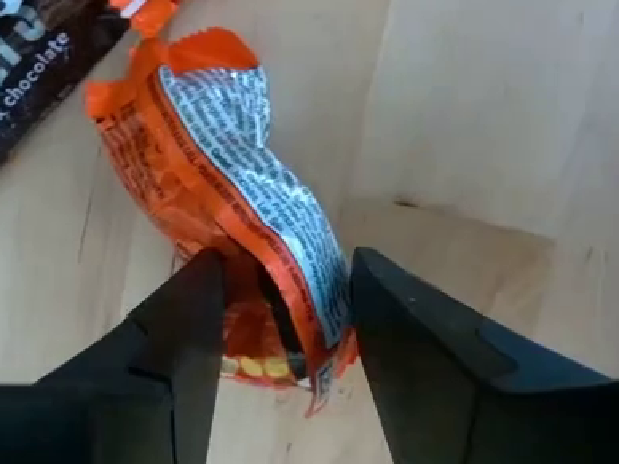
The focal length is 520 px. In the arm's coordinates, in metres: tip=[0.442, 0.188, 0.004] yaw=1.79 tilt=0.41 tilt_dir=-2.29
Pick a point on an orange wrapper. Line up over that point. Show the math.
Orange wrapper: pixel (222, 209)
Where the gripper would land: (300, 279)
Gap right in the image ≈ -0.012 m
Gap up in the image ≈ 0.016 m
Image right, in the arm's axes = (cos(yaw), sin(yaw)) = (cos(1.79), sin(1.79)) = (-0.217, 0.976)
Image up, in the arm's axes = (-sin(yaw), cos(yaw)) = (-0.976, -0.217)
Move = gap right × image right + gap up × image up = -0.012 × (-0.217, 0.976) + 0.016 × (-0.976, -0.217) = (-0.013, -0.015) m
Goal = tip + move = (0.442, 0.188) + (-0.013, -0.015) = (0.429, 0.173) m
Length of the move = √((-0.013)² + (-0.015)²) = 0.01985 m
Lined up before moving (within 0.02 m)? 0.01985 < 0.02, so yes
